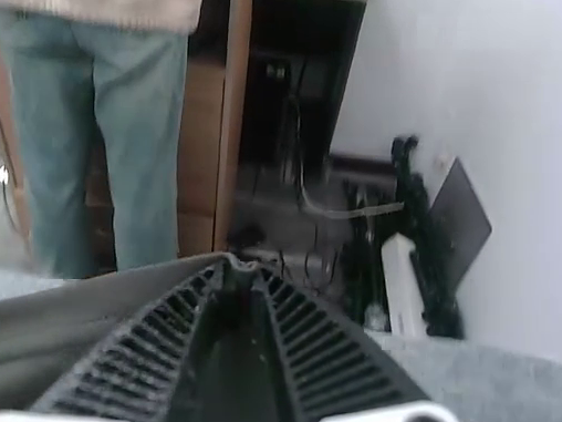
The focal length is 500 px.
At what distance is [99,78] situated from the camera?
85.8 centimetres

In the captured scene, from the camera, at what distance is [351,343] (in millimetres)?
97

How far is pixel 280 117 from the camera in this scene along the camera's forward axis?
1625 mm

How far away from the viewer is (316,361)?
0.094m

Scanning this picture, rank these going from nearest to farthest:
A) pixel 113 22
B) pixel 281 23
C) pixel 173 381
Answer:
1. pixel 173 381
2. pixel 113 22
3. pixel 281 23

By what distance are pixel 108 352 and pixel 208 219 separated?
128.0cm

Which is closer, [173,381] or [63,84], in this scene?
[173,381]

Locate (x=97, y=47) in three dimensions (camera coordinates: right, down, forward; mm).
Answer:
(-299, -267, 810)

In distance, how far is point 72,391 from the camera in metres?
0.085

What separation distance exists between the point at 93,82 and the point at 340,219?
0.877 m

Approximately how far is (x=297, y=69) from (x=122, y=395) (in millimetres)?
1515

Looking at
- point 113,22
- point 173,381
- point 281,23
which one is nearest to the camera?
point 173,381

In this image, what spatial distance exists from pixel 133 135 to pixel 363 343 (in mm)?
874

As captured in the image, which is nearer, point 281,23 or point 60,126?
point 60,126

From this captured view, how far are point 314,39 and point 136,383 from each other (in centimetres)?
147.9

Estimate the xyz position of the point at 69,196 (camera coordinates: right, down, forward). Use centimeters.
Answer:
(-43.3, -3.0, 102.7)

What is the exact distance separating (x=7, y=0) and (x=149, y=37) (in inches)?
8.49

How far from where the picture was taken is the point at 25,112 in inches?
35.56

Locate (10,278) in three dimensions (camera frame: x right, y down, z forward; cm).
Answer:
(-20.1, 5.0, 37.6)

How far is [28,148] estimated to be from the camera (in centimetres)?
95.2

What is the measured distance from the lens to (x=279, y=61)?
4.894 feet

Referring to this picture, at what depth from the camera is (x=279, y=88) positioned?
5.097 feet

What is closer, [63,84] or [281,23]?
[63,84]
